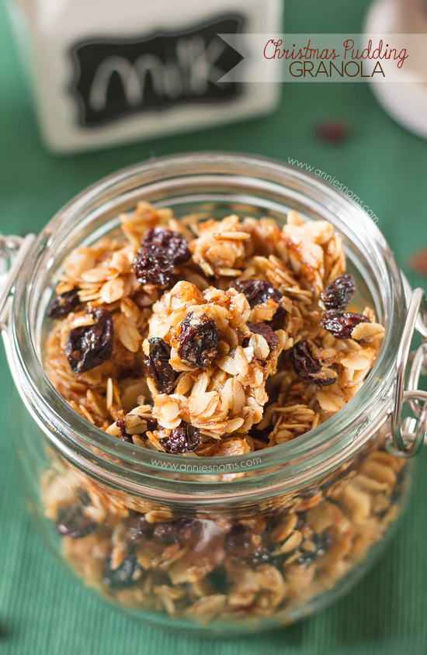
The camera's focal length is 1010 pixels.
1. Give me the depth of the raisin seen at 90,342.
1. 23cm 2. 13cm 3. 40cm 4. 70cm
1. 23cm
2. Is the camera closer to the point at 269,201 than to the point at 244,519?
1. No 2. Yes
1. No
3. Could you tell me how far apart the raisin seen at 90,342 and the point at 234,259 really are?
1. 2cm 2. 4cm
2. 4cm
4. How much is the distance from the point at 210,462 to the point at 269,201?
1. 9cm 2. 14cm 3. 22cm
1. 9cm
